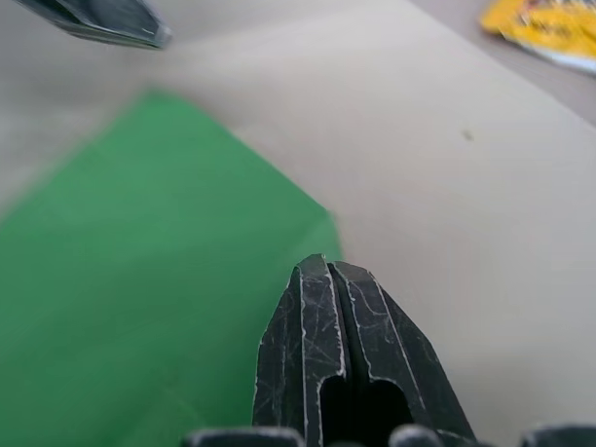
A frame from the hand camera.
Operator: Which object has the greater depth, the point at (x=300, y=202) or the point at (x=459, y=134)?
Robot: The more distant is the point at (x=459, y=134).
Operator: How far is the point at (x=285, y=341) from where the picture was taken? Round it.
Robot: Its depth is about 7cm.
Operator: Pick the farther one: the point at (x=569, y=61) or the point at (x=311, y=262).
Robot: The point at (x=569, y=61) lies farther out.
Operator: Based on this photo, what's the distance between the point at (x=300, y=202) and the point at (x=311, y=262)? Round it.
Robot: Approximately 4cm.
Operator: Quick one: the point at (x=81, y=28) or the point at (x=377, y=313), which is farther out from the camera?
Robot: It would be the point at (x=81, y=28).
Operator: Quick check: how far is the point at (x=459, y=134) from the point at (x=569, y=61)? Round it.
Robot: It's about 10cm.
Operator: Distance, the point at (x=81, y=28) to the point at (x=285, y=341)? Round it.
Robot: Close to 12cm.
